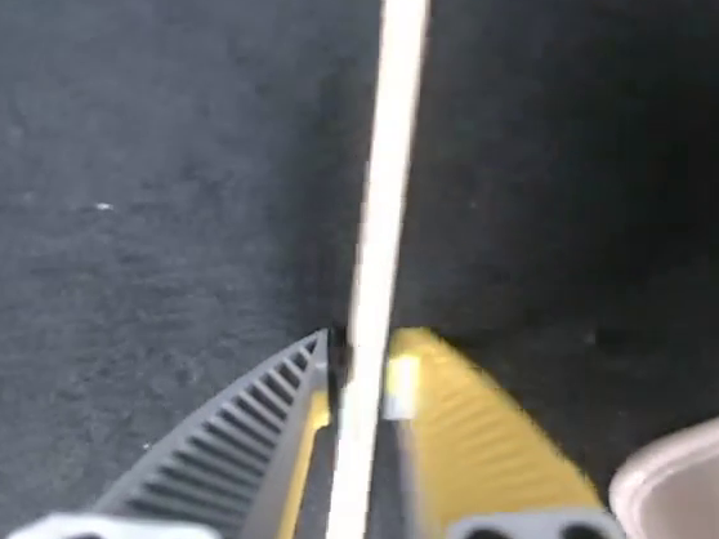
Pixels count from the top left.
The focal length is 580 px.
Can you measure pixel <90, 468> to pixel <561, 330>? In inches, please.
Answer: 4.5
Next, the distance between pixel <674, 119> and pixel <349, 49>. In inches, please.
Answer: 2.2
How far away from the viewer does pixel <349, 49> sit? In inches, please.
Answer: 3.6
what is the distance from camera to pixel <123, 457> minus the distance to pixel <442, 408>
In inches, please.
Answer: 1.4
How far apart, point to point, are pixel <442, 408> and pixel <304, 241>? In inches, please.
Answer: 1.6
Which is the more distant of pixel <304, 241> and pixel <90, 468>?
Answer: pixel <90, 468>
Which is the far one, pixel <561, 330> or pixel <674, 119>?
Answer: pixel <561, 330>
